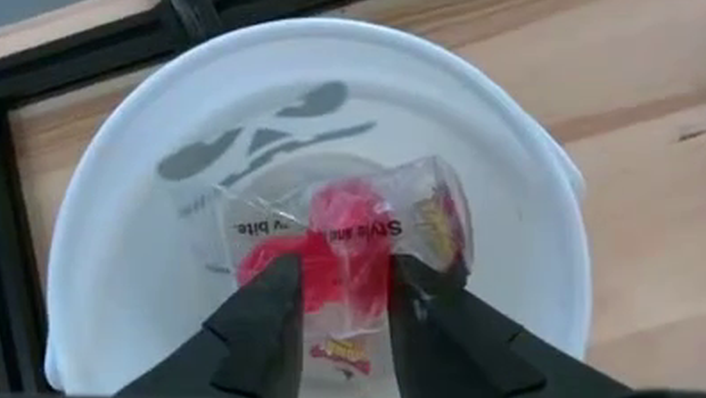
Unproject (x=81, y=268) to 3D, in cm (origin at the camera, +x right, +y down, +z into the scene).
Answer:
(-8.1, 2.1, 16.5)

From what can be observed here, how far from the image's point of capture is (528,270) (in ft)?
0.60

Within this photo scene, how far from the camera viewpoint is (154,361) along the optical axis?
193 mm

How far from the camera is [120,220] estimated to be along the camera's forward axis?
0.598ft

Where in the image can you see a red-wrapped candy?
(346, 236)

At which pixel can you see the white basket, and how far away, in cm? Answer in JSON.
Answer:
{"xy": [507, 179], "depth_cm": 18.2}

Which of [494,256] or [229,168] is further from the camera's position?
[229,168]

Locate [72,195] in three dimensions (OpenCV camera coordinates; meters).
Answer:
(-0.080, -0.001, 0.157)

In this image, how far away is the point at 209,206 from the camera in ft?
0.78

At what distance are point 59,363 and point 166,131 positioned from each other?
0.08 metres

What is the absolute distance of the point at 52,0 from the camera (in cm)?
116.2

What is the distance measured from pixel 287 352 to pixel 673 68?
269 mm

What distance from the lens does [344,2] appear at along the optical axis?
0.916ft

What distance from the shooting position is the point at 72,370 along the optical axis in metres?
0.15

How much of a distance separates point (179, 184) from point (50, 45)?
0.12 metres

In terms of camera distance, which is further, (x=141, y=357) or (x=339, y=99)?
(x=339, y=99)

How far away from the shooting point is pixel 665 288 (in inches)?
10.65

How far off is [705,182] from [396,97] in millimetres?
164

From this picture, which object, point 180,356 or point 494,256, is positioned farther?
point 494,256
